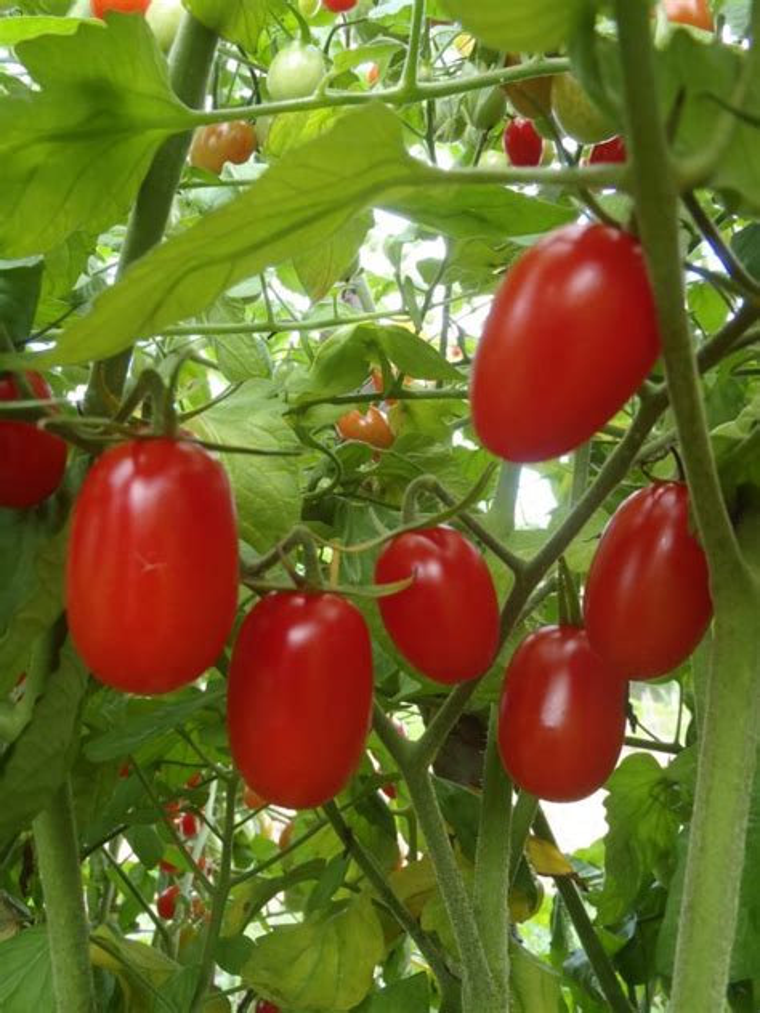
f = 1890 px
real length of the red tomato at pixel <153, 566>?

around 48 mm

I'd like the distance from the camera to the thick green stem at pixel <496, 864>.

Roughly 464 mm from the viewpoint.

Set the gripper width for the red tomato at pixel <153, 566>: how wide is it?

31 mm, roughly.

